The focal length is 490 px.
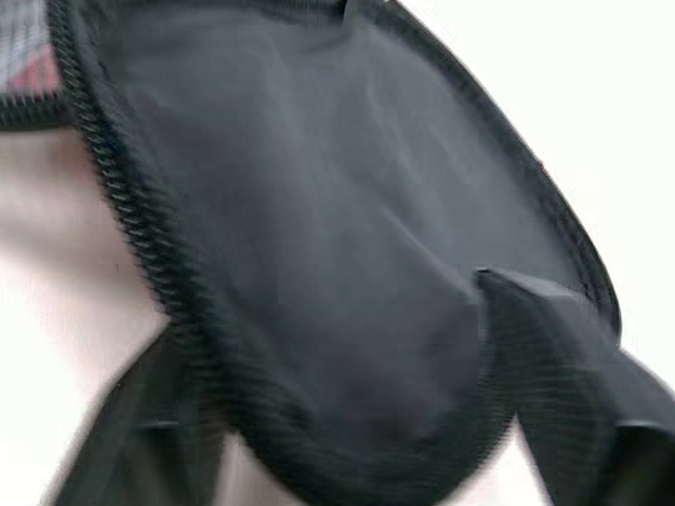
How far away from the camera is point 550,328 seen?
0.075m

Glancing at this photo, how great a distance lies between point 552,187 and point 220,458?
0.742ft

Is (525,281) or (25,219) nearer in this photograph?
(525,281)

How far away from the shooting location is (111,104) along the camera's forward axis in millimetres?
73

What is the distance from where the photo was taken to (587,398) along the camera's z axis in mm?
67

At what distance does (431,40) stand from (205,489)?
0.234 metres

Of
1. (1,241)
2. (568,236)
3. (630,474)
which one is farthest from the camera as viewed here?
(568,236)

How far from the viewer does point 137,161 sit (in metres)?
0.069

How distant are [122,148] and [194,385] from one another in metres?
0.035

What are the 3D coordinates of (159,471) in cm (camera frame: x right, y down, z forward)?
(-2.3, 2.8, 6.3)

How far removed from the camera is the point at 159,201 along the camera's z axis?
0.224 feet

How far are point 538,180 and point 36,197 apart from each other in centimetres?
21.8

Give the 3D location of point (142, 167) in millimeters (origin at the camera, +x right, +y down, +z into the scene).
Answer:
(-28, -12, 69)

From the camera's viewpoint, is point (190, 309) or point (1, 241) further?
point (1, 241)

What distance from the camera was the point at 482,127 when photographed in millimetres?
245

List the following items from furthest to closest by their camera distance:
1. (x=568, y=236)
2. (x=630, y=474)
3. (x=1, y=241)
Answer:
(x=568, y=236) > (x=1, y=241) > (x=630, y=474)

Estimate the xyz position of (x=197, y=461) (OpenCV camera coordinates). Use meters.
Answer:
(-0.019, 0.029, 0.067)

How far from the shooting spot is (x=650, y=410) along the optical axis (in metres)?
0.064

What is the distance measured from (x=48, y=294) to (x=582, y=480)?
0.124 m

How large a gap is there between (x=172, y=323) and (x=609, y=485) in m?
0.063

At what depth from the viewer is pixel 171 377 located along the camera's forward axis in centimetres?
6.8

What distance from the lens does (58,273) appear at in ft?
0.419

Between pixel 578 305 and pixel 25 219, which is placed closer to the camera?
pixel 578 305
